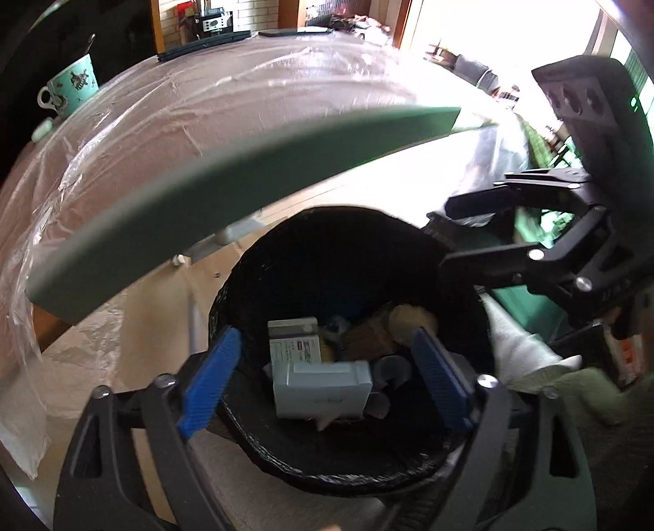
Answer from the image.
bin position in the image ... (x=286, y=261)
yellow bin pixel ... not visible
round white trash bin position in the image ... round white trash bin not found
farther item, the surface at (x=253, y=98) vs the surface at (x=318, y=281) ... the surface at (x=318, y=281)
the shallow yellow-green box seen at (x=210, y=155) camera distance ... shallow yellow-green box not visible
